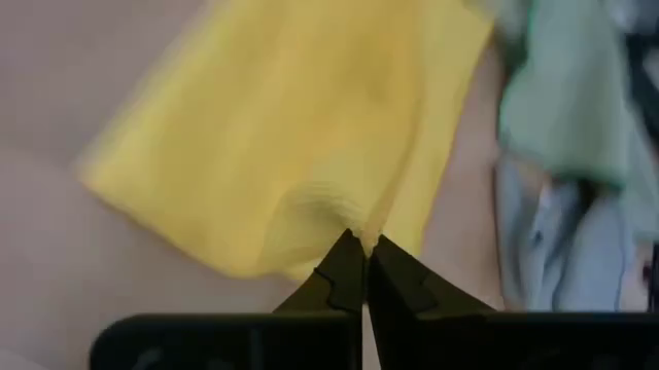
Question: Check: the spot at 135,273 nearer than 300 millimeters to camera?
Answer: yes

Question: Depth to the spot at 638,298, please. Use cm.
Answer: around 39.0 centimeters

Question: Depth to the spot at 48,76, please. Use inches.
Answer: around 5.9 inches

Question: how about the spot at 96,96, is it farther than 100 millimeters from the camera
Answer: yes

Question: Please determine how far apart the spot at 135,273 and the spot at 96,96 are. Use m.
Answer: around 0.087 meters

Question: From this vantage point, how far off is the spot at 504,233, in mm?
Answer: around 277 millimeters

